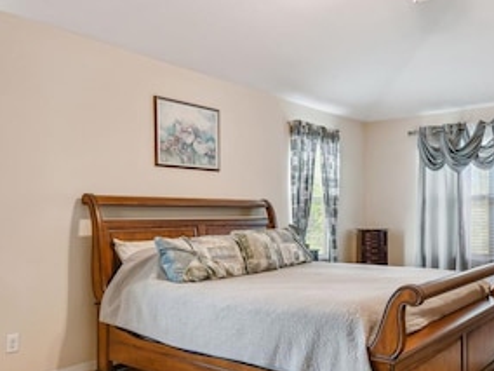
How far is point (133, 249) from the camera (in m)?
3.480
